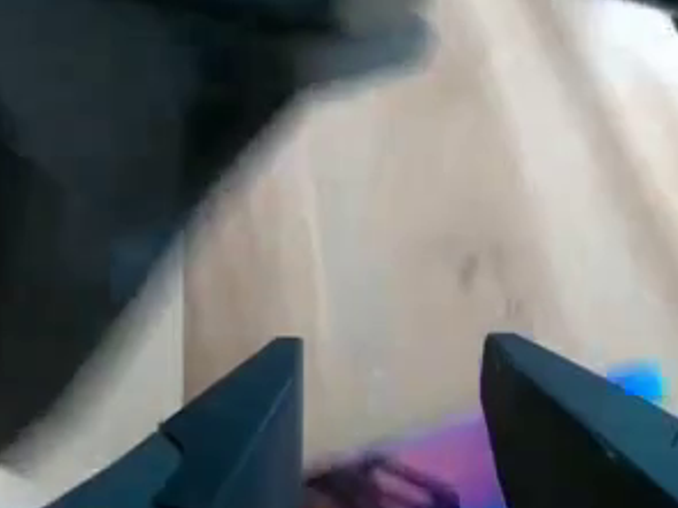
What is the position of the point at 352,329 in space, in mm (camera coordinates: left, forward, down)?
(-3, 169, 17)

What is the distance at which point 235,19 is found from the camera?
0.069 metres

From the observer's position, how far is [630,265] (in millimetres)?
192

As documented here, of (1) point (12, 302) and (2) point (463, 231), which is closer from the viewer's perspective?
(1) point (12, 302)

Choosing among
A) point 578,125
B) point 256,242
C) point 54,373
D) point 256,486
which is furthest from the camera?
point 578,125

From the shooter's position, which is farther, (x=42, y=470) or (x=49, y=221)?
(x=42, y=470)

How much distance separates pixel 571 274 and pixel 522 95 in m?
0.064

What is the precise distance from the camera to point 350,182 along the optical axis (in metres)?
0.194

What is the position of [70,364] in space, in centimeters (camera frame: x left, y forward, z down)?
(3.3, 9.2, 1.4)

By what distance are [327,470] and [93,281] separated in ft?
0.268

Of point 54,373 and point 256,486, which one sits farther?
point 54,373

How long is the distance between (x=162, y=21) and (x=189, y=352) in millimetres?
102

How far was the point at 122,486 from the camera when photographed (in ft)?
0.203

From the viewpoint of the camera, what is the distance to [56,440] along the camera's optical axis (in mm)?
146

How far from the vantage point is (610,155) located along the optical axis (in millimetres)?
213

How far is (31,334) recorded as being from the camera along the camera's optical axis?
0.295 feet

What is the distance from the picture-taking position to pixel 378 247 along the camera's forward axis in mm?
183

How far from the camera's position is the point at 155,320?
0.536 feet

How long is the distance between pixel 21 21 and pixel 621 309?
15.6 centimetres

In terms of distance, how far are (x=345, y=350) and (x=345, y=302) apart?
0.012 metres

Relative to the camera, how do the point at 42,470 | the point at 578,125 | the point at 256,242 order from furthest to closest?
1. the point at 578,125
2. the point at 256,242
3. the point at 42,470

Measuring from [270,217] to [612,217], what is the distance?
0.092 metres

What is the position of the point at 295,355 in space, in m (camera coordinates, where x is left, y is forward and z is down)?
(0.006, 0.095, 0.013)
